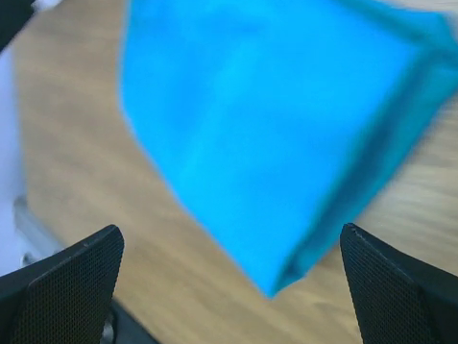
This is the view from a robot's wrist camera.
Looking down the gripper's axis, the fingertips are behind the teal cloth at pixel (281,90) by 11.7 centimetres.
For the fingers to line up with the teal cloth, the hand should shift 3.1 centimetres right.
